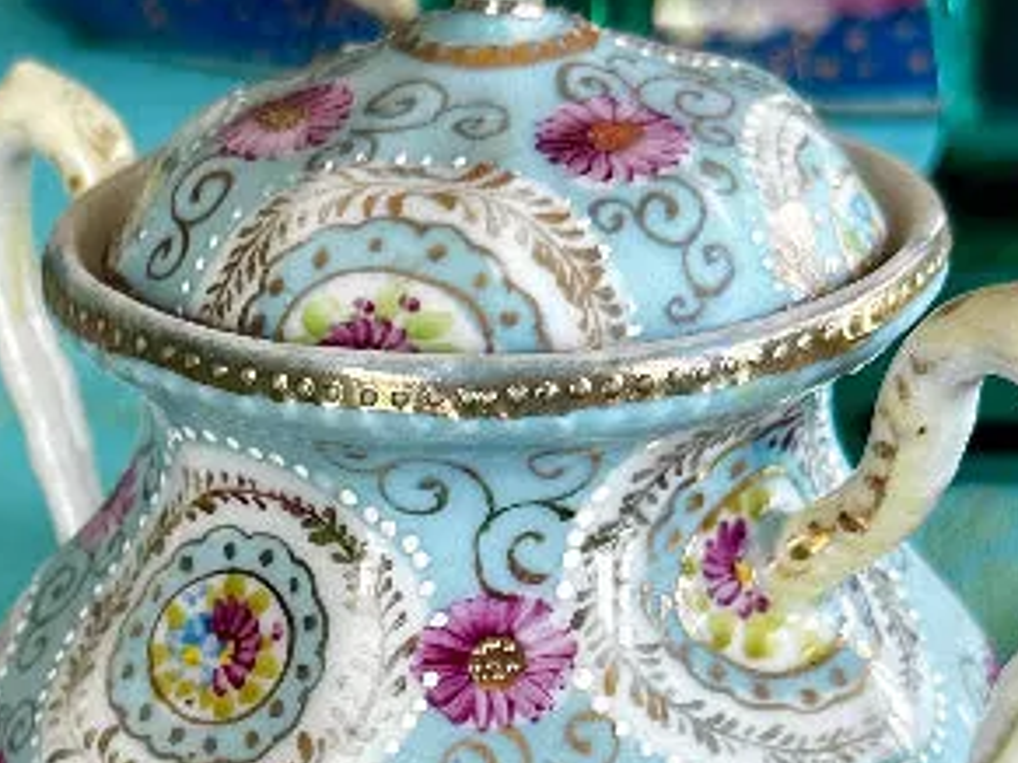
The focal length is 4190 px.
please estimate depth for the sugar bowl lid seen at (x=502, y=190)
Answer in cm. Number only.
50
